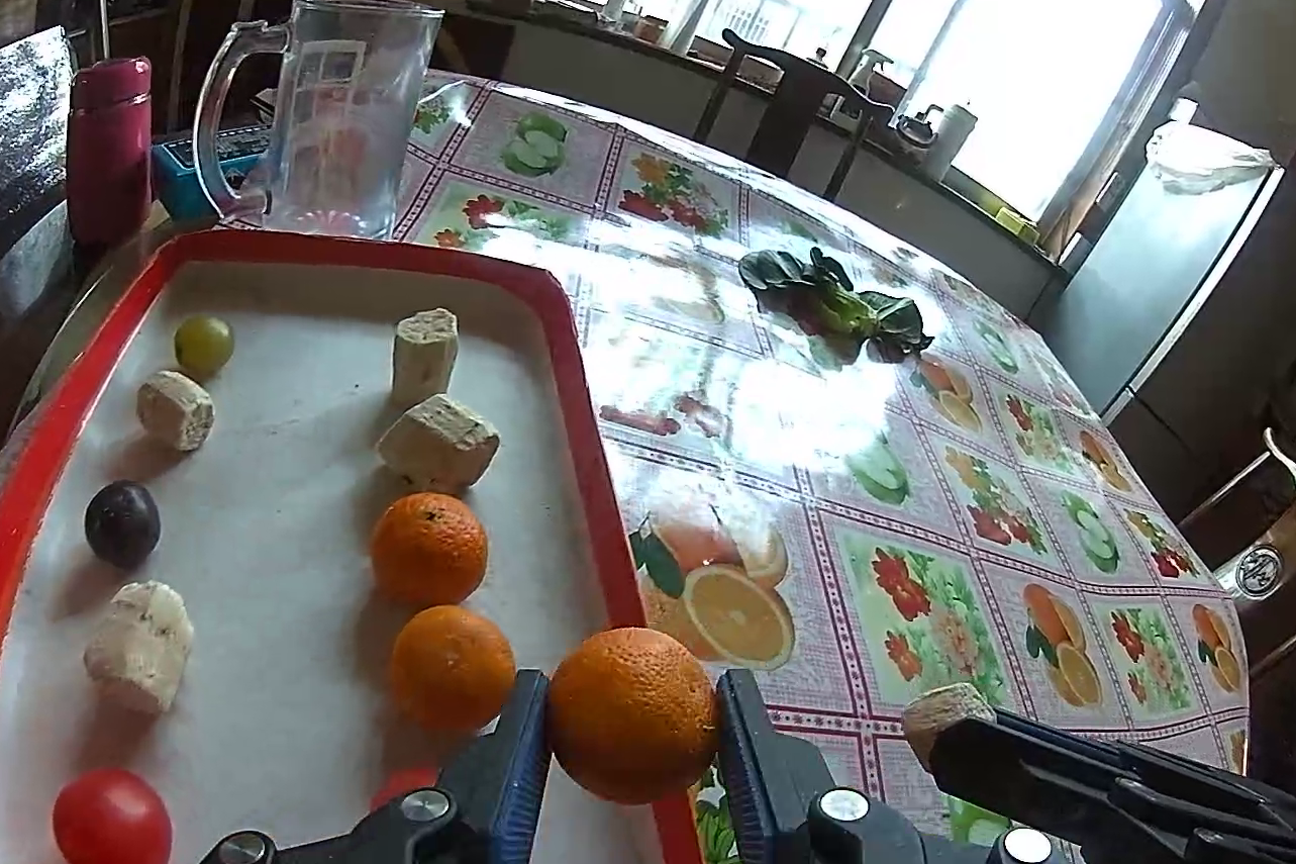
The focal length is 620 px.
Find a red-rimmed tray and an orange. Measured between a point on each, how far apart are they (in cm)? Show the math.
Red-rimmed tray: pixel (278, 737), depth ≈ 14.4 cm
Orange: pixel (631, 728), depth ≈ 10.1 cm
Difference across the image ≈ 10.0 cm
Depth difference = 14.4 - 10.1 = 4.3 cm
Straight-line distance = sqrt(difference across the image^2 + depth difference^2) = sqrt(10.0^2 + 4.3^2) = 10.9 cm
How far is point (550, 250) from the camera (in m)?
0.378
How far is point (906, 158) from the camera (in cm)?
140.8
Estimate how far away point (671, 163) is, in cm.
47.8
